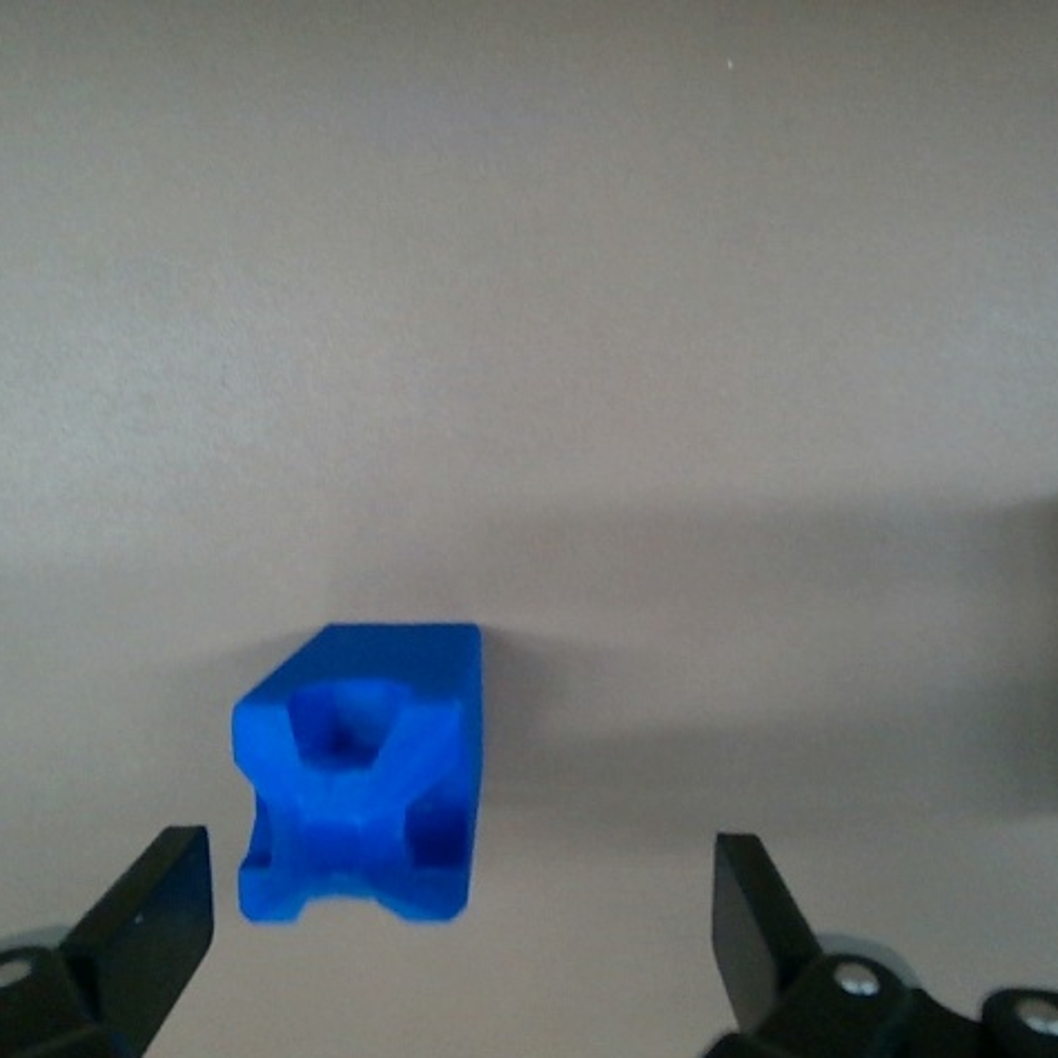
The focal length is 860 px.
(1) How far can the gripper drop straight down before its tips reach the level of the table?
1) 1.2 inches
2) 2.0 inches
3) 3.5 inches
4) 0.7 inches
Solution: 3) 3.5 inches
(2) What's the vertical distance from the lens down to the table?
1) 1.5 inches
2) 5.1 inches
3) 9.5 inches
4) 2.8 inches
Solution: 3) 9.5 inches
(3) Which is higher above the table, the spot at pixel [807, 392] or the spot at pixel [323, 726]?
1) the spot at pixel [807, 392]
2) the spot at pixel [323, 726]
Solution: 2) the spot at pixel [323, 726]
